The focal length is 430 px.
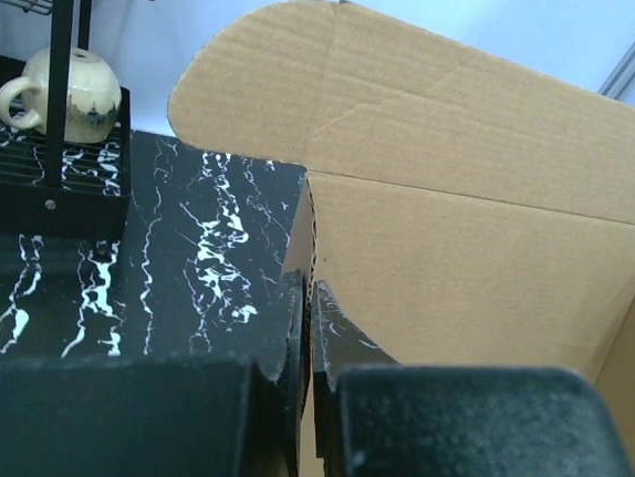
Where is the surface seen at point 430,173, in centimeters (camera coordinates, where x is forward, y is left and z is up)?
(17.3, -4.5, 2.6)

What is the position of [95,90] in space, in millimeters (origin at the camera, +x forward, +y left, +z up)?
(474, 247, 165)

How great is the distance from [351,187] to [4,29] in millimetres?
555

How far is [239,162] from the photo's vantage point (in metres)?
0.617

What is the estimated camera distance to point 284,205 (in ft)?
1.867

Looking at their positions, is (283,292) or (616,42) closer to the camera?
(283,292)

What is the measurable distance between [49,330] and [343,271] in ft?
0.884

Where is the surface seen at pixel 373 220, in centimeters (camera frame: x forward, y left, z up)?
(17.3, -2.2, 0.7)

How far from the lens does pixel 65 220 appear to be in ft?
1.189

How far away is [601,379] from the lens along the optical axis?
285 millimetres

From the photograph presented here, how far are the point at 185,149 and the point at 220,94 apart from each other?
19.38 inches

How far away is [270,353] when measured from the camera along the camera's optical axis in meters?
0.082

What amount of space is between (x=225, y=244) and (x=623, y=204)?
0.360m

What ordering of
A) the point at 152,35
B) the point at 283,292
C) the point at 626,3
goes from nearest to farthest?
the point at 283,292
the point at 152,35
the point at 626,3

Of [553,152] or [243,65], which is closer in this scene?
[243,65]

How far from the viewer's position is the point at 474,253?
20.2cm

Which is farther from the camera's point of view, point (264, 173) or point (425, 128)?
point (264, 173)

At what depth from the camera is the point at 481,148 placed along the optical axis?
0.579 feet

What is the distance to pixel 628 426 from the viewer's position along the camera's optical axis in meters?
0.271

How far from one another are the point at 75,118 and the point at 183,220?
165mm

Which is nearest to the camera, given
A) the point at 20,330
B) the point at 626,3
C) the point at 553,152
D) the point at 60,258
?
the point at 553,152

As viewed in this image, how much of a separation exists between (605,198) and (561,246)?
33mm

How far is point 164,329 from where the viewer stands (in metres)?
0.363
